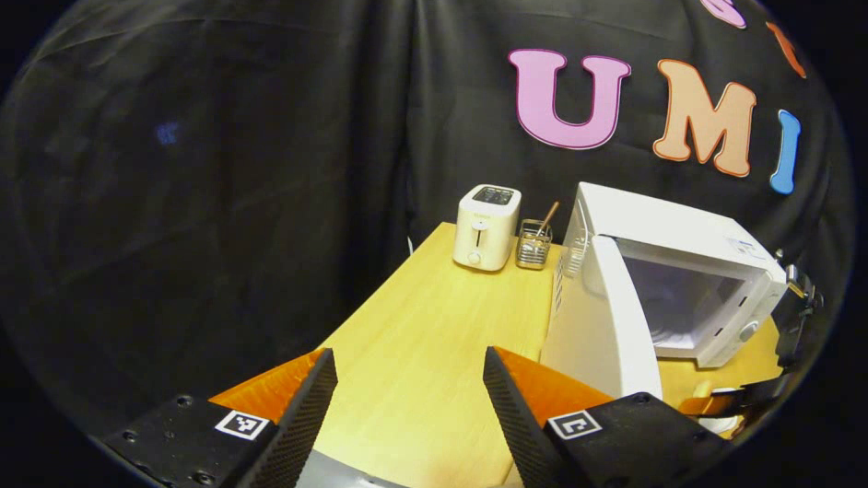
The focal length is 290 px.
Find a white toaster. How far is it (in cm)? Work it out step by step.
Position in the image: (486, 226)
Edge pixels: (456, 222), (513, 232)
Apparent size = sqrt((513 - 456)**2 + (232 - 222)**2) = 58 px
Real size ~ 12.6 cm
Distance = focal length * real size / apparent size = 290 * 12.6 / 58 = 63.0 cm
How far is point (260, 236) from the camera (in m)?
0.470
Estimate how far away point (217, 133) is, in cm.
36.0
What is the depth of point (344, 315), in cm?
70.0
